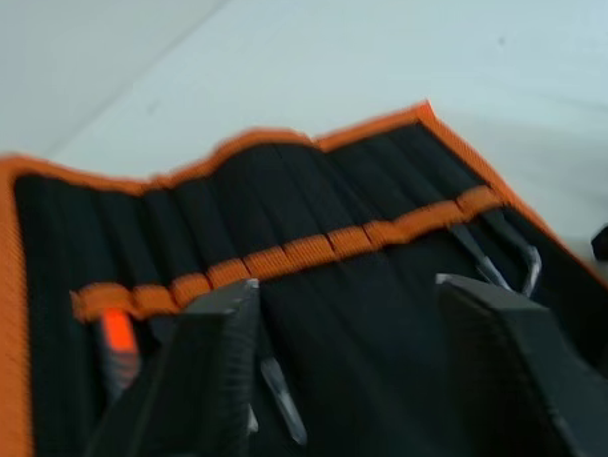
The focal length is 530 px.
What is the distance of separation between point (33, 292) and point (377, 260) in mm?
119

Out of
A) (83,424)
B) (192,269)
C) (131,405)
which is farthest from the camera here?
(192,269)

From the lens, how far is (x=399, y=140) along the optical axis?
24.7cm

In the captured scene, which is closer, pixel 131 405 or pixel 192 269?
pixel 131 405

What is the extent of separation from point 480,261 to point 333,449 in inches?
3.60

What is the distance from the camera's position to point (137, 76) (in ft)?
0.969

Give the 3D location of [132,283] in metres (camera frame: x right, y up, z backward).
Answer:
(-0.059, -0.019, -0.178)

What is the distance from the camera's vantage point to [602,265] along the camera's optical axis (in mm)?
202

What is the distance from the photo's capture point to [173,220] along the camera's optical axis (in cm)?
20.3

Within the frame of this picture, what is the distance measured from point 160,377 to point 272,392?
95 mm

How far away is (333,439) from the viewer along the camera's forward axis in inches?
5.69

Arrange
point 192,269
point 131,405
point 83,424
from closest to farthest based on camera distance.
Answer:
1. point 131,405
2. point 83,424
3. point 192,269

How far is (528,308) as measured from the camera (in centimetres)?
7.4

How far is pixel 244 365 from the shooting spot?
79 millimetres

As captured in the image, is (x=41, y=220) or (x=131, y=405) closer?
(x=131, y=405)

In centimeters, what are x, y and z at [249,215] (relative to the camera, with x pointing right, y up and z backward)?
(-2.1, 0.5, -20.1)

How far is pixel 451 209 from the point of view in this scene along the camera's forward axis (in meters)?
0.212

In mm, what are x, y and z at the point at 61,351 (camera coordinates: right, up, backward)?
(-73, -37, -155)

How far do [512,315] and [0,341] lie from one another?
148 mm

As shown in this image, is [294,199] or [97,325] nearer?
[97,325]

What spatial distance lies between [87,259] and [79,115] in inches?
4.46

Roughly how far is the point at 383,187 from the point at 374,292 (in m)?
0.057

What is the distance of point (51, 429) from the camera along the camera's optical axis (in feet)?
0.454
